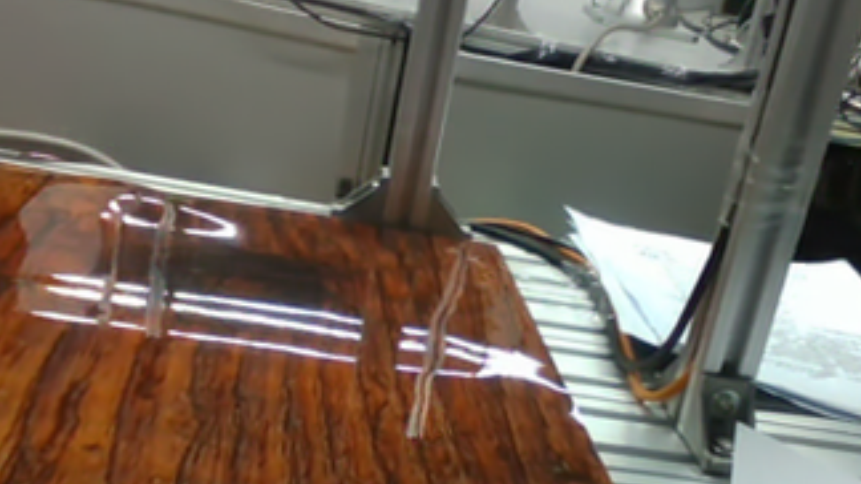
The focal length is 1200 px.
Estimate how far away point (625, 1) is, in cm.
259.4
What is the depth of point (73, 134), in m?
2.117
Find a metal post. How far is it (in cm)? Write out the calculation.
Location: (803, 51)
Edge pixels: (733, 168), (812, 190)
Apparent size = sqrt((812 - 733)^2 + (190 - 168)^2) = 82 px
Actual size ≈ 3.7 cm
Distance from the camera = focal length * actual size / apparent size = 1200 * 3.7 / 82 = 54.1 cm
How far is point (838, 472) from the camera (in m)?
0.572
